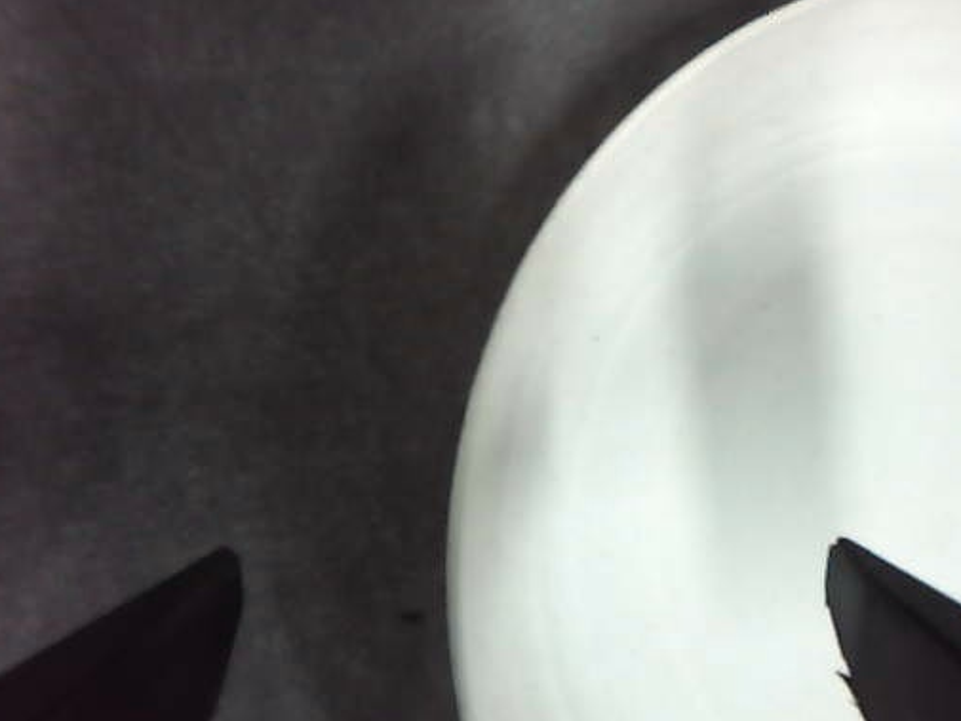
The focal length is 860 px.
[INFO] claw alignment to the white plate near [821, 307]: 5.5 cm to the right and 2.1 cm up.
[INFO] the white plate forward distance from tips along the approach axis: 5.8 cm.
